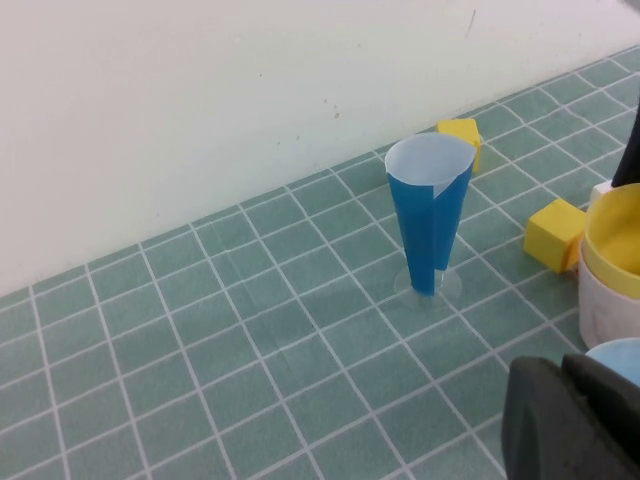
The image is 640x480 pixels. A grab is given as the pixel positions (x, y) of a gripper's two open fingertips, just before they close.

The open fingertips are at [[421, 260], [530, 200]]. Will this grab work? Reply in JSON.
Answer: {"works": false, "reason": "misses"}

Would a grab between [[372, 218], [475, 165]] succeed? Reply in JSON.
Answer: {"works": true}

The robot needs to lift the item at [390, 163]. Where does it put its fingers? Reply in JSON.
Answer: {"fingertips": [[370, 194], [490, 192]]}

